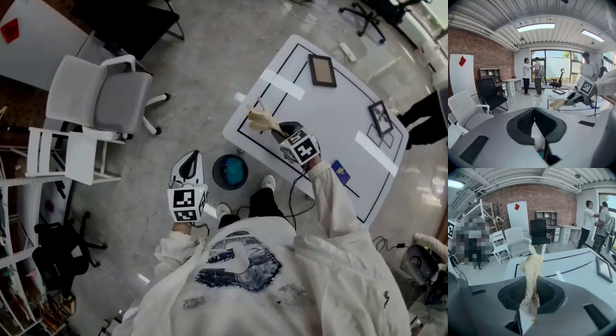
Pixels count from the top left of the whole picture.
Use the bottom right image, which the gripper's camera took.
Find which of the spot at pixel (x=500, y=260) and the glove at (x=531, y=269) lies farther from the camera.
A. the glove at (x=531, y=269)
B. the spot at pixel (x=500, y=260)
B. the spot at pixel (x=500, y=260)
Find which of the spot at pixel (x=504, y=225) and the spot at pixel (x=544, y=237) lies farther from the camera.
A. the spot at pixel (x=504, y=225)
B. the spot at pixel (x=544, y=237)
A. the spot at pixel (x=504, y=225)
Find which of the spot at pixel (x=544, y=224) and the spot at pixel (x=530, y=261) lies farther from the camera.
A. the spot at pixel (x=530, y=261)
B. the spot at pixel (x=544, y=224)
B. the spot at pixel (x=544, y=224)
Find which of the spot at pixel (x=567, y=264) and the spot at pixel (x=574, y=240) lies farther from the camera.
A. the spot at pixel (x=567, y=264)
B. the spot at pixel (x=574, y=240)
B. the spot at pixel (x=574, y=240)
I need the actual distance from the spot at pixel (x=574, y=240) to the glove at (x=531, y=269), not the on-screen one.
A. 0.7 m
B. 1.4 m
C. 2.8 m
C. 2.8 m
Work out how far the spot at pixel (x=544, y=237) is from the spot at pixel (x=530, y=261).
A. 1.5 m
B. 0.9 m
A. 1.5 m
Give me the direct distance from the spot at pixel (x=500, y=260) to the spot at pixel (x=544, y=224).
A. 1.8 m
B. 0.8 m
A. 1.8 m
Tell me the distance between the spot at pixel (x=504, y=225) and the spot at pixel (x=567, y=264).
A. 4.5 m
B. 2.3 m
B. 2.3 m
